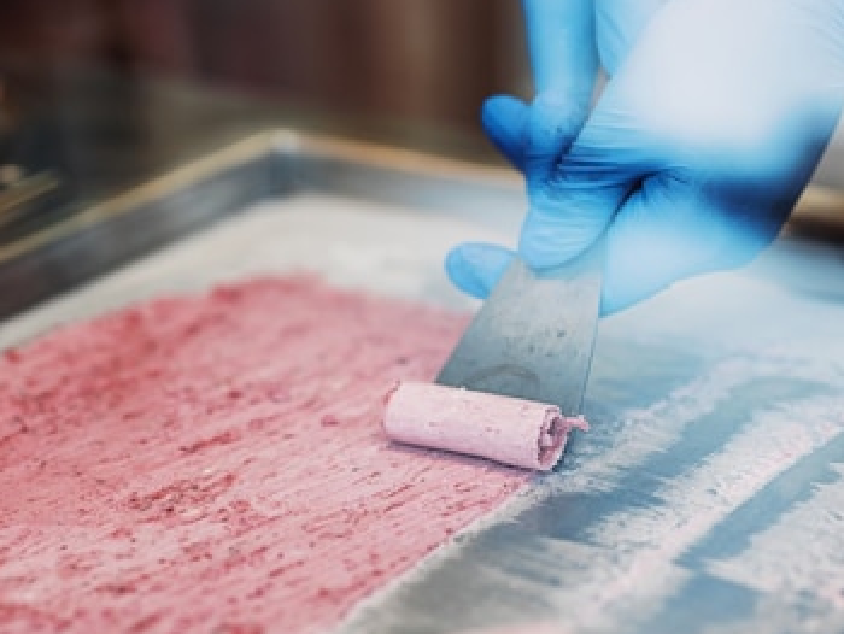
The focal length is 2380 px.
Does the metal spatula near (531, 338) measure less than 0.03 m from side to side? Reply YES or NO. NO
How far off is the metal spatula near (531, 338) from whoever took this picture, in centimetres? 72.4
